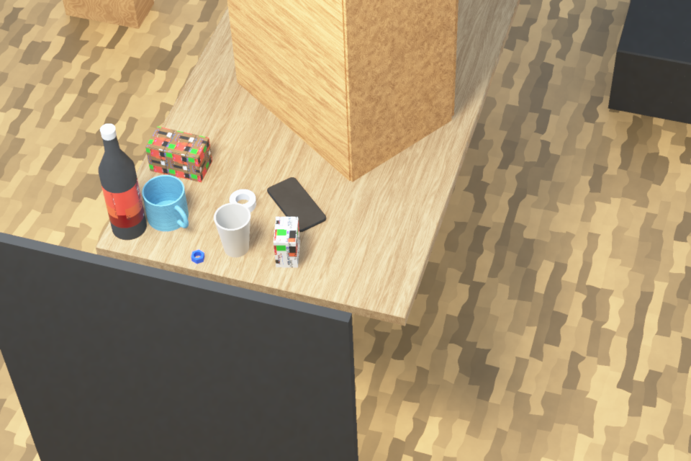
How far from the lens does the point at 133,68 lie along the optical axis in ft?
14.46

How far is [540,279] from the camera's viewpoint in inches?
150.34

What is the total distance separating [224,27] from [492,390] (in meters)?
1.12

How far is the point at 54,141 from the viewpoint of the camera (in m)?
4.21

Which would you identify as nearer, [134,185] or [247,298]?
[247,298]

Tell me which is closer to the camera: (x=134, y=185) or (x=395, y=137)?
(x=134, y=185)

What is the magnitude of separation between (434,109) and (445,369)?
755 millimetres

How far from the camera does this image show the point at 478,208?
3991mm

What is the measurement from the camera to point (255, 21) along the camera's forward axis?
3145 millimetres

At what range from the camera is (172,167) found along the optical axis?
3.18 m

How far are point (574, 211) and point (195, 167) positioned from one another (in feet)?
4.17

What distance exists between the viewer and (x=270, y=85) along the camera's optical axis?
10.679ft

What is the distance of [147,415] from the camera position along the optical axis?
2768mm

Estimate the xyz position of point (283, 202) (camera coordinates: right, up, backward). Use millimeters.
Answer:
(-135, 61, -3130)

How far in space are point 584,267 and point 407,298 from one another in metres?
1.02

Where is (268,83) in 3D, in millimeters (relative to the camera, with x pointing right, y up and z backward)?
(-176, 335, -3258)

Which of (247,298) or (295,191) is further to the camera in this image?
(295,191)

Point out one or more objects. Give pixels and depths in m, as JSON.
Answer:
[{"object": "box", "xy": [179, 154], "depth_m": 3.139}, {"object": "mug", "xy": [165, 203], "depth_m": 3.145}]
